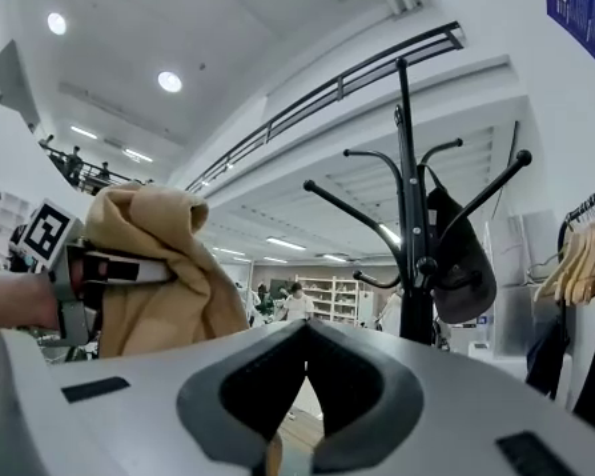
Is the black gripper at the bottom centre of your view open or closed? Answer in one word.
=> Open
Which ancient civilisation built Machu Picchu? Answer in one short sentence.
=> The Inca civilisation built Machu Picchu.
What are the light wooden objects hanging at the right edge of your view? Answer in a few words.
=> Wooden clothes hangers
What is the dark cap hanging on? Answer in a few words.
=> A black coat stand
Under 0.1 m from the camera, the rack near (406, 211)?
=> No.
Range to the garment near (191, 310)?
=> 0.22 m.
